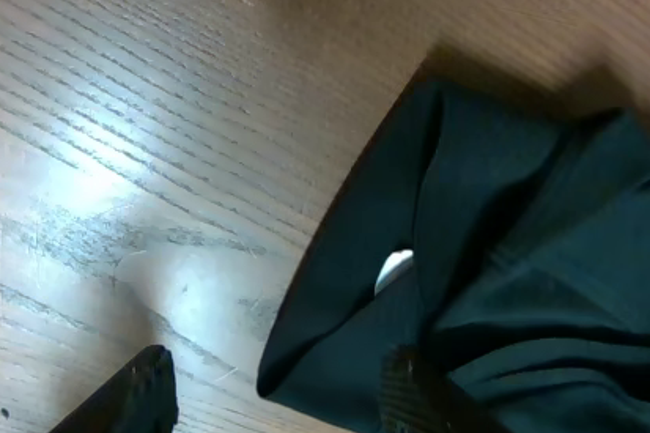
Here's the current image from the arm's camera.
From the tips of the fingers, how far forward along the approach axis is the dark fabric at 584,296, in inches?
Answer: 4.7 in.
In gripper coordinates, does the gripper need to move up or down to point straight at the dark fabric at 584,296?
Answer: Down.
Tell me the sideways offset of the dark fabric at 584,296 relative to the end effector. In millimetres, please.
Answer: Right by 143 mm.
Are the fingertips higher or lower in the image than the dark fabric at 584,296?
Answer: Lower.
